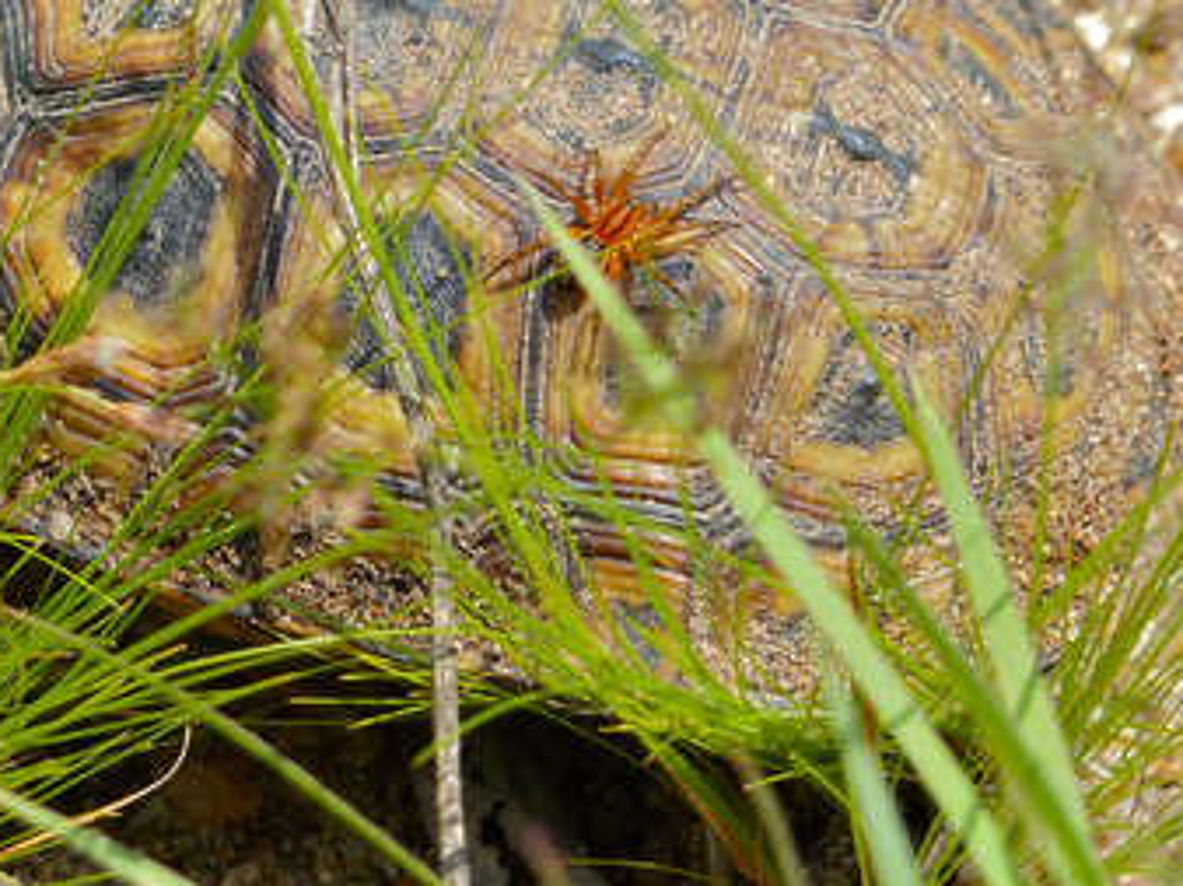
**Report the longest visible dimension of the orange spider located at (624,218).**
close to 2.9 centimeters

